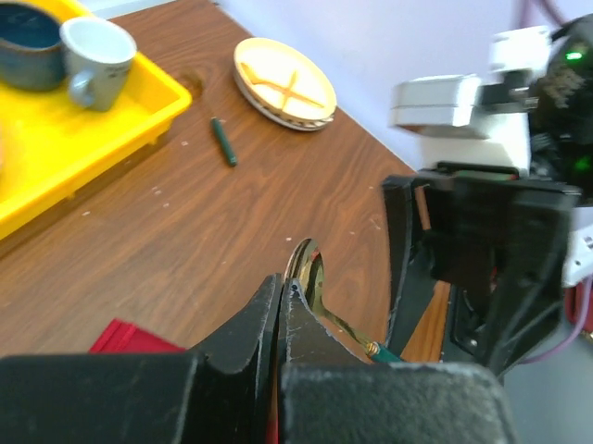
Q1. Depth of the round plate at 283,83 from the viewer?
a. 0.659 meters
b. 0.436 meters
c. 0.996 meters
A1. a

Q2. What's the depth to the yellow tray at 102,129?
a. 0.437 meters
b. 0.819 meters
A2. a

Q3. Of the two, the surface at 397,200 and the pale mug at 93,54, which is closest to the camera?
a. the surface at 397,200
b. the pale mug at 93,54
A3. a

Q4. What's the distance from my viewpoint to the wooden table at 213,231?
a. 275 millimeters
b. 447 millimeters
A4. b

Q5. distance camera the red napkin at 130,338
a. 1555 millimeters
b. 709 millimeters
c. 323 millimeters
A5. c

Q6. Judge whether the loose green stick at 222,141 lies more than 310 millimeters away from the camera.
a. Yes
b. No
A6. a

